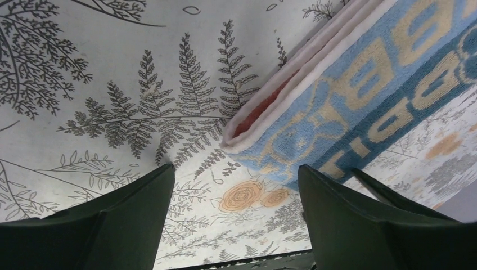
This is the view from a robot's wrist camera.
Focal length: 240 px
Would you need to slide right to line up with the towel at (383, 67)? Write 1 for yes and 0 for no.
1
